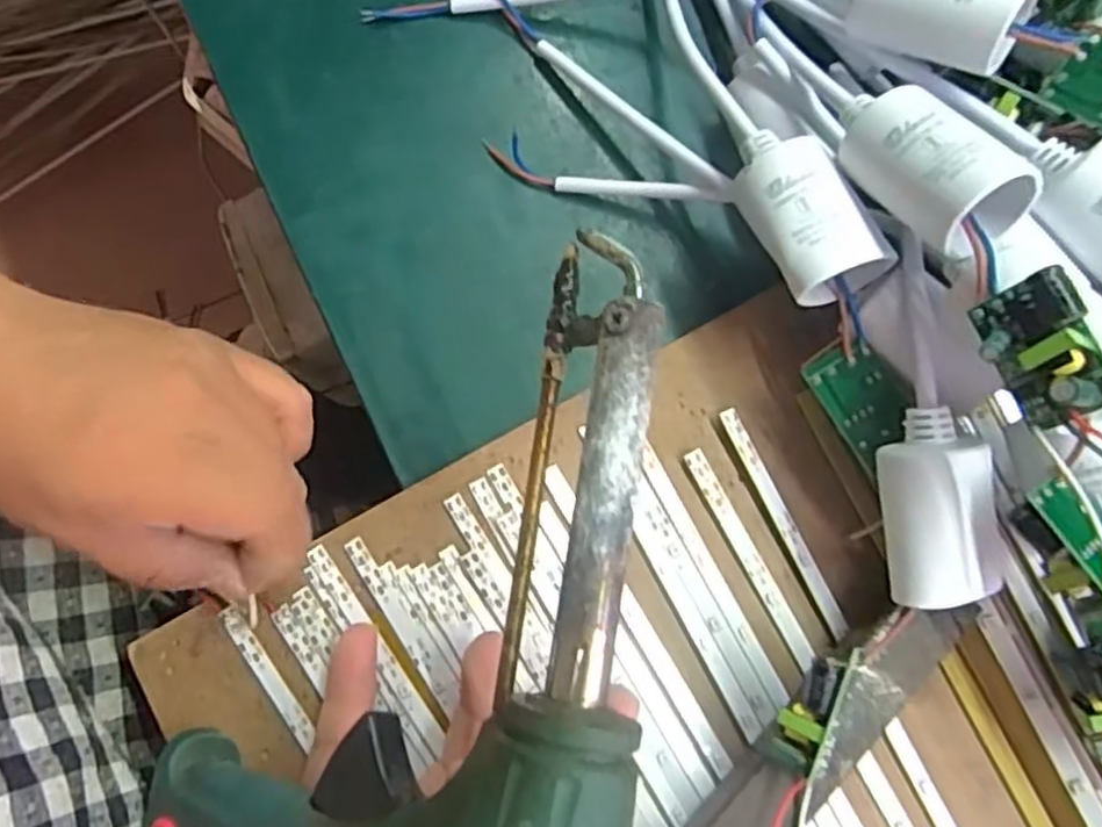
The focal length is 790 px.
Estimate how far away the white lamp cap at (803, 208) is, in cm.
22.8
